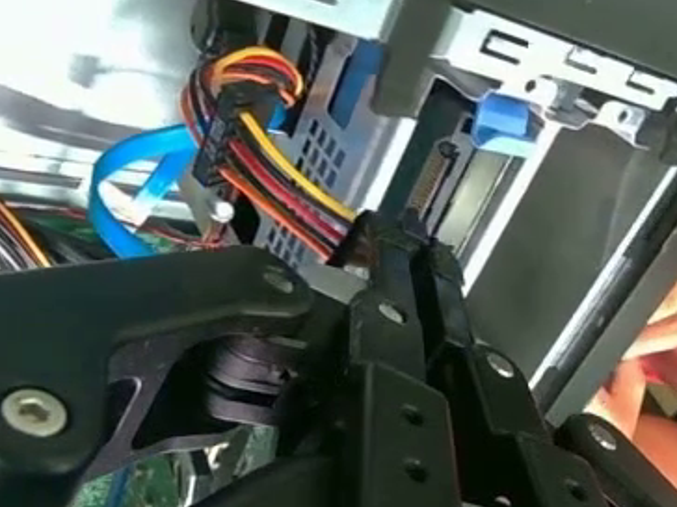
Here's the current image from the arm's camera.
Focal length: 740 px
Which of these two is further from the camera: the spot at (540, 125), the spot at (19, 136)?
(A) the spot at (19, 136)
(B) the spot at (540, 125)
(A) the spot at (19, 136)

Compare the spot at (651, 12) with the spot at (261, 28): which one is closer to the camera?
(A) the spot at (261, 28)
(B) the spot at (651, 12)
(B) the spot at (651, 12)

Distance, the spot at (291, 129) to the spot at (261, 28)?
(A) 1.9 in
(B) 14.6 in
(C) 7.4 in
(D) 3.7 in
(A) 1.9 in

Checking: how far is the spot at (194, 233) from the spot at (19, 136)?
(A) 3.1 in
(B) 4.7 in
(A) 3.1 in

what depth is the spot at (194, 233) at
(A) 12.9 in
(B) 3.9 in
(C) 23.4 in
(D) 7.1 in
(A) 12.9 in

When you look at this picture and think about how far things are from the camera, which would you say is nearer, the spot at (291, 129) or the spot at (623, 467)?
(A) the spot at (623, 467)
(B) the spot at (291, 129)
(A) the spot at (623, 467)

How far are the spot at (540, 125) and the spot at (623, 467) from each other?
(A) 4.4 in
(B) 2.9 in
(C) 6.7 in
(A) 4.4 in

